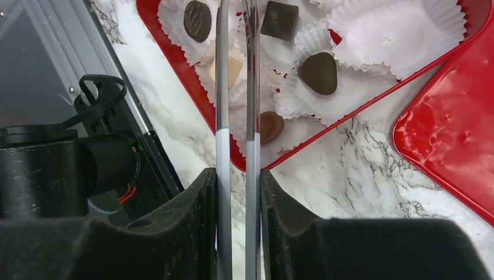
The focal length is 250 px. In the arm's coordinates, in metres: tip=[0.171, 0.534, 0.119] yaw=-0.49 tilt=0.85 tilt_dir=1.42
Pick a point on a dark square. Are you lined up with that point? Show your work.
Dark square: pixel (281, 19)
Spot straight below the gripper: (277, 153)
Offset right in the picture ≈ 0.007 m
Offset up in the picture ≈ 0.114 m
Picture right, in the arm's axes = (cos(yaw), sin(yaw)) = (cos(-0.49), sin(-0.49)) = (0.882, -0.471)
Picture up, in the arm's axes = (-sin(yaw), cos(yaw)) = (0.471, 0.882)
Move = offset right × picture right + offset up × picture up = 0.007 × (0.882, -0.471) + 0.114 × (0.471, 0.882) = (0.060, 0.097) m
Goal = tip + move = (0.171, 0.534) + (0.060, 0.097) = (0.231, 0.631) m
Distance to move = √(0.060² + 0.097²) = 0.114 m
Lined up (within 0.02 m)? 0.114 ≥ 0.02, so no
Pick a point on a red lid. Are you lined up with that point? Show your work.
Red lid: pixel (455, 117)
Spot straight below the gripper: (277, 153)
Offset right in the picture ≈ 0.136 m
Offset up in the picture ≈ 0.033 m
Picture right, in the arm's axes = (cos(yaw), sin(yaw)) = (cos(-0.49), sin(-0.49)) = (0.882, -0.471)
Picture up, in the arm's axes = (-sin(yaw), cos(yaw)) = (0.471, 0.882)
Move = offset right × picture right + offset up × picture up = 0.136 × (0.882, -0.471) + 0.033 × (0.471, 0.882) = (0.135, -0.035) m
Goal = tip + move = (0.171, 0.534) + (0.135, -0.035) = (0.306, 0.499) m
Distance to move = √(0.135² + (-0.035)²) = 0.139 m
Lined up (within 0.02 m)? 0.139 ≥ 0.02, so no
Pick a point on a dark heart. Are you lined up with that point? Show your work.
Dark heart: pixel (318, 73)
Spot straight below the gripper: (277, 153)
Offset right in the picture ≈ 0.038 m
Offset up in the picture ≈ 0.068 m
Picture right, in the arm's axes = (cos(yaw), sin(yaw)) = (cos(-0.49), sin(-0.49)) = (0.882, -0.471)
Picture up, in the arm's axes = (-sin(yaw), cos(yaw)) = (0.471, 0.882)
Move = offset right × picture right + offset up × picture up = 0.038 × (0.882, -0.471) + 0.068 × (0.471, 0.882) = (0.066, 0.042) m
Goal = tip + move = (0.171, 0.534) + (0.066, 0.042) = (0.237, 0.576) m
Distance to move = √(0.066² + 0.042²) = 0.078 m
Lined up (within 0.02 m)? 0.078 ≥ 0.02, so no
